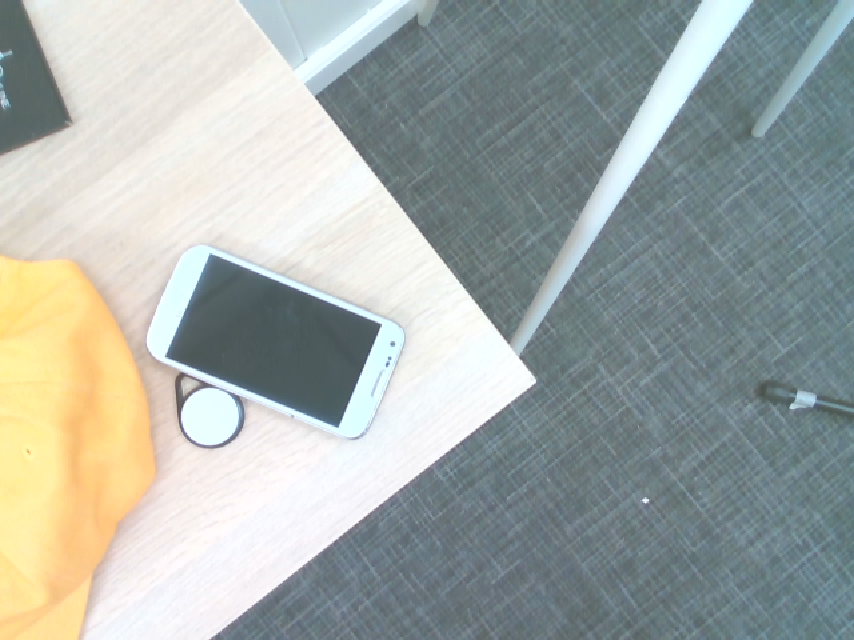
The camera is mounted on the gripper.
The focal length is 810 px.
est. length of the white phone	12.8 centimeters
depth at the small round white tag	43.2 centimeters
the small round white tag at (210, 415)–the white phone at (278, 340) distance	5.4 centimeters
